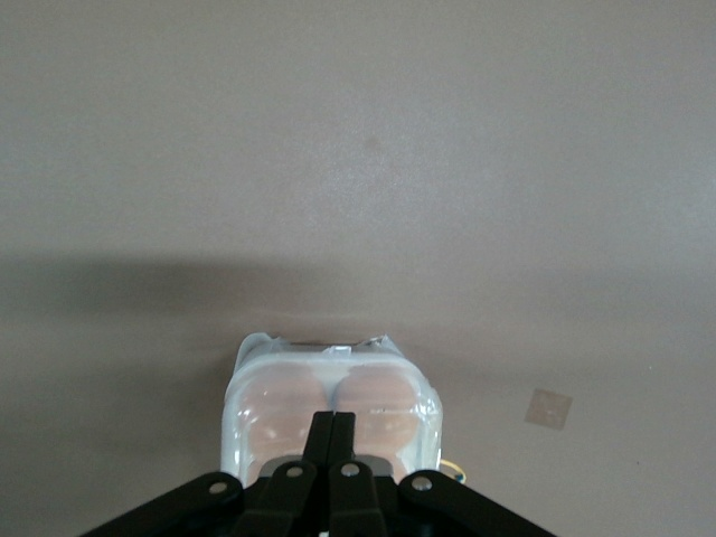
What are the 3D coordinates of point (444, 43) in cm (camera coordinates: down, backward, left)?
(-12.9, -24.1, -4.6)

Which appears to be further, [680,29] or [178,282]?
[680,29]

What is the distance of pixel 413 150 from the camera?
0.24 meters

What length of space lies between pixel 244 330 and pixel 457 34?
20.3cm

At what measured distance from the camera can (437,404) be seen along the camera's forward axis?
208 mm

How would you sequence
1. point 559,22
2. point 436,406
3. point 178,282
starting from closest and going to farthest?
point 436,406, point 178,282, point 559,22

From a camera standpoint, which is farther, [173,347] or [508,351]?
[508,351]

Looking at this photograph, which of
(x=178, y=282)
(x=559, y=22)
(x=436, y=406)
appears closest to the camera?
(x=436, y=406)

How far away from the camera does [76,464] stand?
0.750 ft

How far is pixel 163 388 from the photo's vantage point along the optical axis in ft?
0.77

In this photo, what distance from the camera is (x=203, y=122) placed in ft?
0.73

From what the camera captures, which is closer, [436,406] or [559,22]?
[436,406]

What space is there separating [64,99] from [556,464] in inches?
13.97

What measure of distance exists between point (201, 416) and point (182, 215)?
0.11 meters

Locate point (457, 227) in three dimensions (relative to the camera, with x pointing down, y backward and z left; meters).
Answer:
(-0.027, -0.254, -0.056)

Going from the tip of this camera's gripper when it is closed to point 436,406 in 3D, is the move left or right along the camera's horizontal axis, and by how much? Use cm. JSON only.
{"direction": "right", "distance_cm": 4.6}

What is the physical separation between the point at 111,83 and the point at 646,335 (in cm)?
35.0

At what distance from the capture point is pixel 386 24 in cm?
23.4

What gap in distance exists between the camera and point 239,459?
0.701 feet

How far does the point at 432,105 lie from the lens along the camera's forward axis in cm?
24.3

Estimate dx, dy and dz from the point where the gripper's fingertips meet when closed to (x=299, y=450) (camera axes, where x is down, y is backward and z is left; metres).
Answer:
(0.018, -0.031, 0.018)

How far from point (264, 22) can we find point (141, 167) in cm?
9.7

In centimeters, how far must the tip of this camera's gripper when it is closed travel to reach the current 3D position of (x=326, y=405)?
3.6

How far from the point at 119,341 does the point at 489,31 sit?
265mm

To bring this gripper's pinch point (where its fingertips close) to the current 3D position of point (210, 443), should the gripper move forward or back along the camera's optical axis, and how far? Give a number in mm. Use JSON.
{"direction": "forward", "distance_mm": 77}

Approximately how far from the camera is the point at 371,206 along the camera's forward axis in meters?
0.24

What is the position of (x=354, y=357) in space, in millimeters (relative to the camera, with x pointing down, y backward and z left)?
(42, -219, 4)
